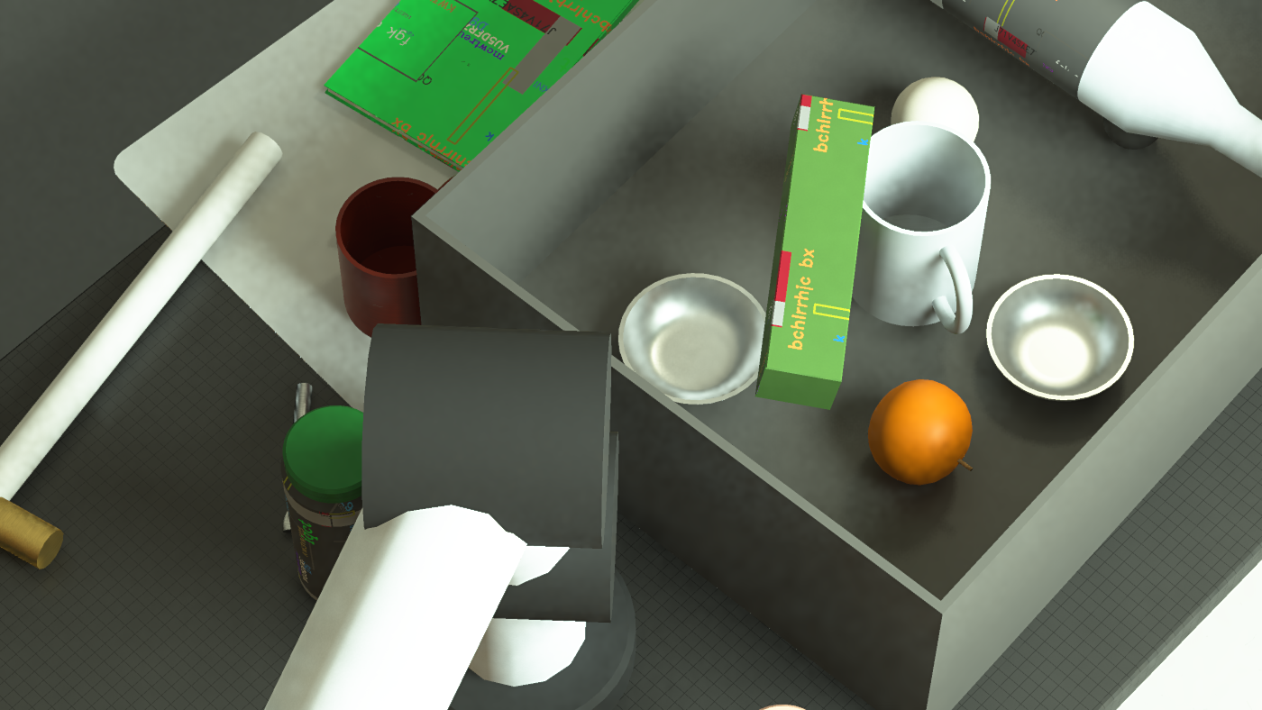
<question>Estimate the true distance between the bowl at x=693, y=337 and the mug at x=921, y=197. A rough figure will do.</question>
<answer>0.2 m.</answer>
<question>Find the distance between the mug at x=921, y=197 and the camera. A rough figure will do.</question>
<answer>2.3 m.</answer>
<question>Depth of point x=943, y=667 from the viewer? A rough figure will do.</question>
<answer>2.0 m.</answer>
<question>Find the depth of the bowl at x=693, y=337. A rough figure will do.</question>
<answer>2.2 m.</answer>
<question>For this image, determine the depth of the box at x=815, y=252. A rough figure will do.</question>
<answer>2.1 m.</answer>
